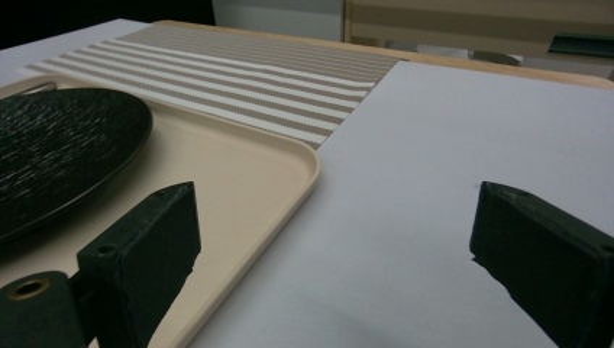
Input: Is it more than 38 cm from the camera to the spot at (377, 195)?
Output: No.
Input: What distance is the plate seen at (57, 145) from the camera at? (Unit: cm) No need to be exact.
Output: ~25 cm.
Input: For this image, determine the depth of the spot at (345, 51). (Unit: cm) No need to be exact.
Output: ~42 cm.
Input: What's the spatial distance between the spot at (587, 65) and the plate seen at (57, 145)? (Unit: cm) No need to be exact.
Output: ~151 cm.
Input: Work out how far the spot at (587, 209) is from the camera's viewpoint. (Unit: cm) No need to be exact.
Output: ~19 cm.
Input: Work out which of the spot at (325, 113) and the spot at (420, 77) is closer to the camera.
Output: The spot at (325, 113).
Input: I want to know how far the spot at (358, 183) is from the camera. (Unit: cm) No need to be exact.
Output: ~22 cm.
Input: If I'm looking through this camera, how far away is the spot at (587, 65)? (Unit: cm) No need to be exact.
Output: ~111 cm.
